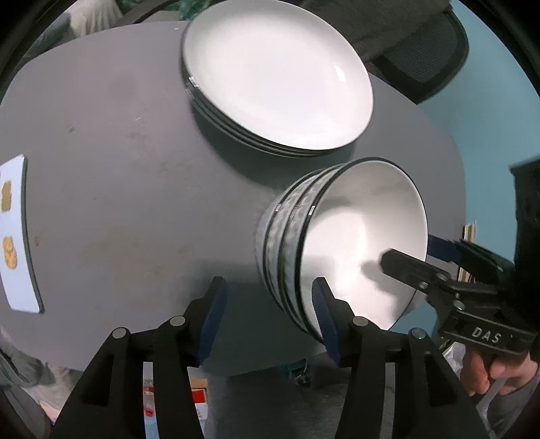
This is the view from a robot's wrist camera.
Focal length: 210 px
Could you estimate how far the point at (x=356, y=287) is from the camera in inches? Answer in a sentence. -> I'd estimate 6.5 inches.
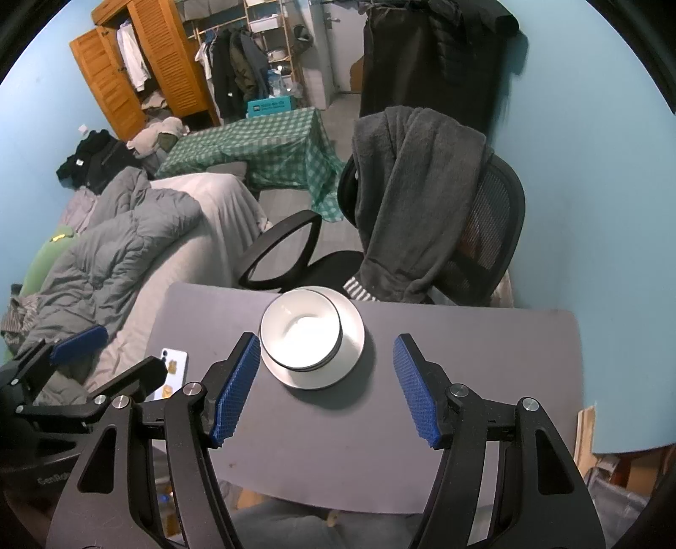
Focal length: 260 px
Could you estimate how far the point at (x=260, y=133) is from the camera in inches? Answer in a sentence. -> I'd estimate 54.0 inches.
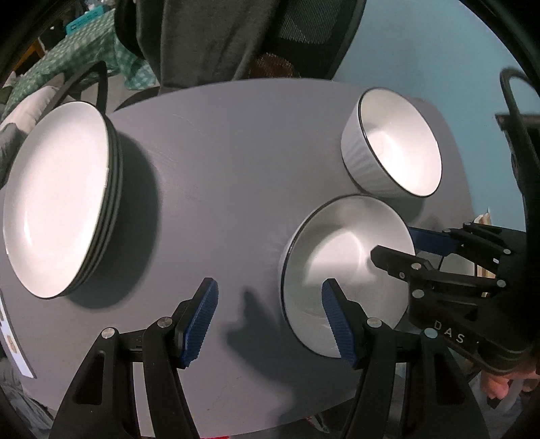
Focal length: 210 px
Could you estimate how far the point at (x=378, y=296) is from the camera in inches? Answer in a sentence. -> I'd estimate 6.0 inches.
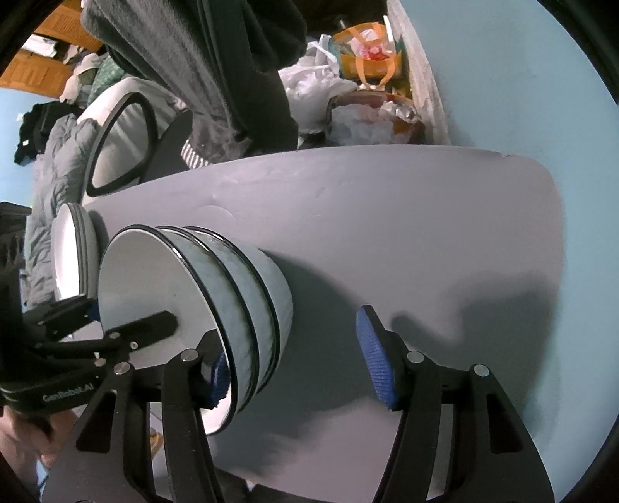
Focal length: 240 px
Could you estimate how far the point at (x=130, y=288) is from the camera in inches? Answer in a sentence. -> I'd estimate 5.1 inches.
